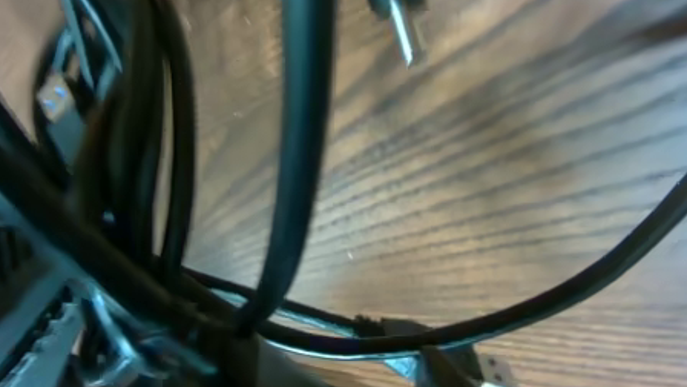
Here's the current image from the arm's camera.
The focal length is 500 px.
Query: What's the depth to point (x=328, y=261)? [millimetres] A rough figure will do. Leave out the unit.
Result: 251
Query: Camera-to-point (x=611, y=134) range? [millimetres] A rough figure will do. Leave out the unit.
Result: 129
Query: Is point (x=563, y=211) in excess of 360 millimetres from the lens? Reply YES or NO.
Result: NO
